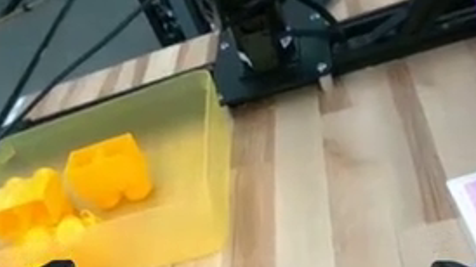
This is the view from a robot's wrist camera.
[request] Which vertical rule-of-thirds line is the yellow plastic building brick near (108,169) nearer to: right or left? Format: JSON
[reply] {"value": "left"}
[request] A puck slides from the yellow plastic building brick near (108,169) horizontally toward the right border of the image. Will it go over the image's central vertical line? Format: JSON
[reply] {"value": "yes"}
